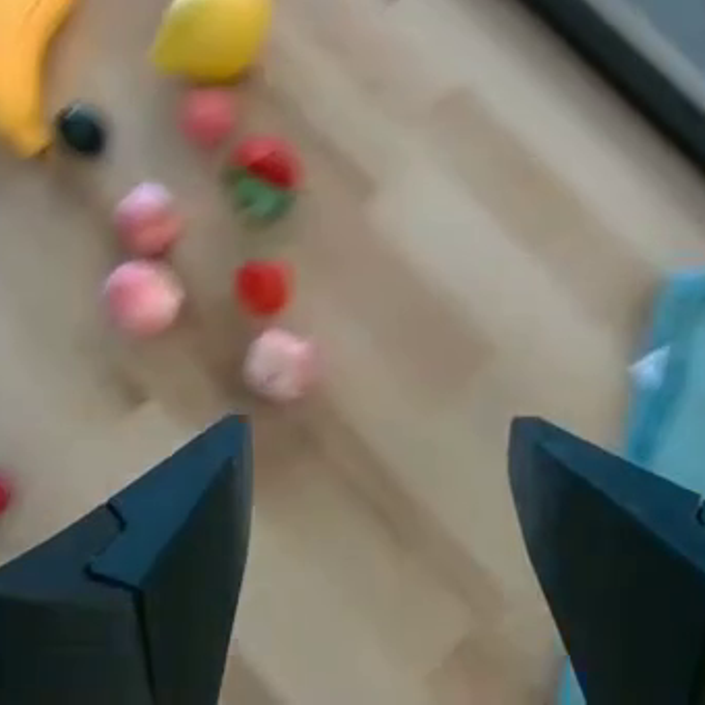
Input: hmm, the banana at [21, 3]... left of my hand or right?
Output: left
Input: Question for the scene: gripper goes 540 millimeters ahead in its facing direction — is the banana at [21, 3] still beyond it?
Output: no
